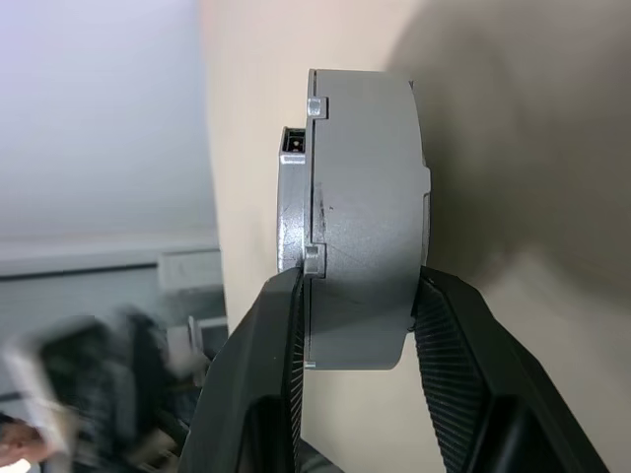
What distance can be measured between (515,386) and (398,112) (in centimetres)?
6.4

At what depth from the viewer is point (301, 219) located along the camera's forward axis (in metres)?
0.095

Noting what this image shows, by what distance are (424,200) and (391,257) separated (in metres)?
0.014

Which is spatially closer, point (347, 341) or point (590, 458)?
point (590, 458)

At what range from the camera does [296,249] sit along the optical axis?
0.312 ft

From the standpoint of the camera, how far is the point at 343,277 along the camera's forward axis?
86mm

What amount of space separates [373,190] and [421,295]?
0.084 ft

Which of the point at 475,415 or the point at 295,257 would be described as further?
the point at 295,257

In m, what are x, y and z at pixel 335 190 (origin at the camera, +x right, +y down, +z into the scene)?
(0.006, -0.010, 0.086)

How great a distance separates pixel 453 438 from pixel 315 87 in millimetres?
83

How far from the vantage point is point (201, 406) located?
0.060 metres

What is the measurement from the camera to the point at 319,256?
85 mm

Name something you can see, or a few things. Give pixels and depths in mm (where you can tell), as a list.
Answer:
- grey disc assy (360, 217): 85 mm
- thicker motor housing (370, 196): 85 mm
- thin lid (295, 188)

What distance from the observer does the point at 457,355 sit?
0.068 m

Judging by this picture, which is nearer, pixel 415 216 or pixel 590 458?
pixel 590 458

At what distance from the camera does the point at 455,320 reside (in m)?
0.070

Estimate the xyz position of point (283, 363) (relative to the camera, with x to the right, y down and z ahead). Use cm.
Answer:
(-0.4, 2.1, 6.3)

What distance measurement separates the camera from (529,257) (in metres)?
0.106
